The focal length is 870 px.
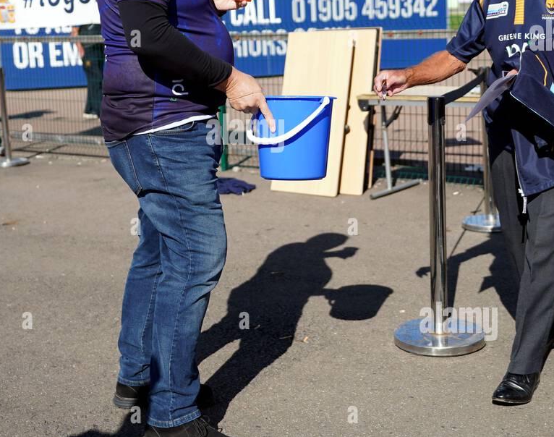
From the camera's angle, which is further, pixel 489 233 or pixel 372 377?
pixel 489 233

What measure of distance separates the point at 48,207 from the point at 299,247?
9.28 feet

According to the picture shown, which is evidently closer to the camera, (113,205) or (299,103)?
(299,103)

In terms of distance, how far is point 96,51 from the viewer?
10.9 m

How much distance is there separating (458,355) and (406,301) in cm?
86

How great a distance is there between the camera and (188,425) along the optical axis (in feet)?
11.4

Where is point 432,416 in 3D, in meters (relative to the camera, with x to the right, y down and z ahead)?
(0.67, 0.85, 3.85)

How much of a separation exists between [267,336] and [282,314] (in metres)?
0.35

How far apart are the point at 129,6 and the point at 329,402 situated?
6.59ft

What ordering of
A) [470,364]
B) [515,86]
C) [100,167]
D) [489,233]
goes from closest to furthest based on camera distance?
[515,86] → [470,364] → [489,233] → [100,167]

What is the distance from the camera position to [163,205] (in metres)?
3.35

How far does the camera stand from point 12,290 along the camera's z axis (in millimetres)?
5764

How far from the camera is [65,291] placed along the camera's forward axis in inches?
224

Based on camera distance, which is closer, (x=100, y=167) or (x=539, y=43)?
(x=539, y=43)

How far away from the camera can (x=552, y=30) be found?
12.4 feet

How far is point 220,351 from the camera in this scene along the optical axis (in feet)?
15.2

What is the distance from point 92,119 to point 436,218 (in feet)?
28.6

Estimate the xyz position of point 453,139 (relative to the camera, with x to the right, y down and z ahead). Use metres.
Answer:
(2.16, -0.97, 10.73)

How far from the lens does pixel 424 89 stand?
28.1 feet

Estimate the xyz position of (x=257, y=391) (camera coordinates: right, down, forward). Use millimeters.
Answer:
(-91, 810, 4148)

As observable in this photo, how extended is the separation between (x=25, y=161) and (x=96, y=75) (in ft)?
5.44

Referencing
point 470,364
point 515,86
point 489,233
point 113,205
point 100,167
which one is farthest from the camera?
point 100,167

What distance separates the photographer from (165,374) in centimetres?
343
